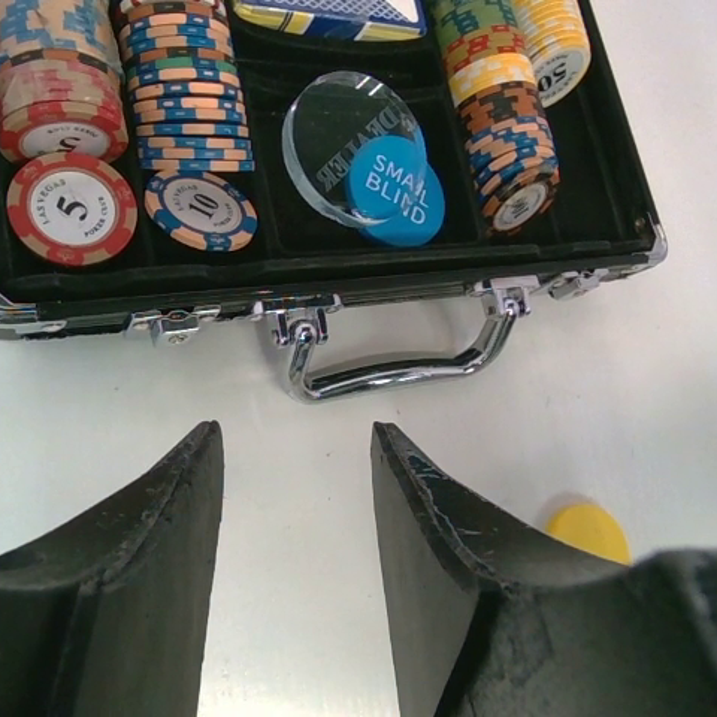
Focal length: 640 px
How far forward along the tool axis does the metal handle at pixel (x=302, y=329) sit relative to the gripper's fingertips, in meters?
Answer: 0.067 meters
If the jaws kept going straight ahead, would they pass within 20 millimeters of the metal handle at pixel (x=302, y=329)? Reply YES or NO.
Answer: NO
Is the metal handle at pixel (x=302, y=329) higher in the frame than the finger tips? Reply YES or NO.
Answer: YES
